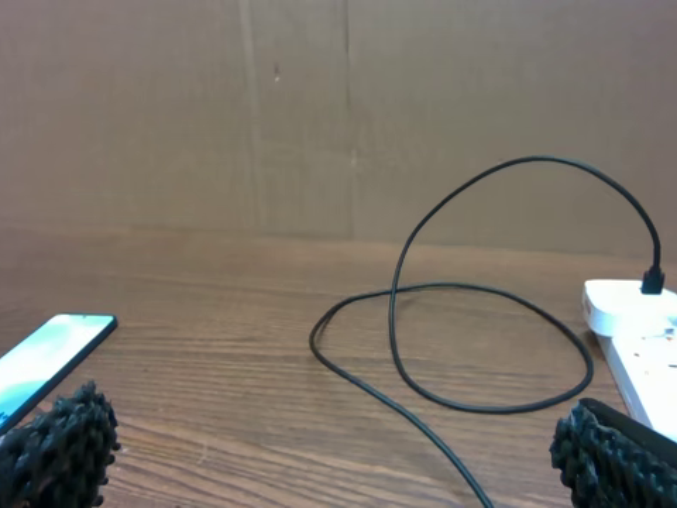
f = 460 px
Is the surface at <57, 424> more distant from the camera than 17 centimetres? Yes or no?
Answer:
no
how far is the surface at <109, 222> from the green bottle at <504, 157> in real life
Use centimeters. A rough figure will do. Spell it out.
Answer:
can't see any green bottle
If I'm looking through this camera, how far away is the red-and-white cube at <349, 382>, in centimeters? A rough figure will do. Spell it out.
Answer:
no red-and-white cube visible
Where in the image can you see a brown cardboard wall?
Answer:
<351, 115>
